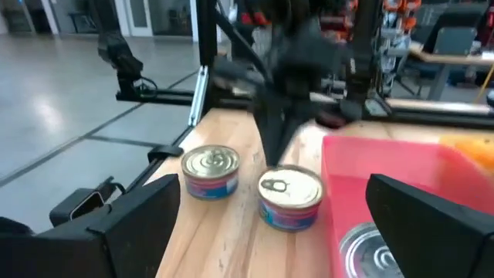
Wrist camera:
[request] the blue label less than 10 centimeters from the end effector fingertips
a) Yes
b) No
[reply] b) No
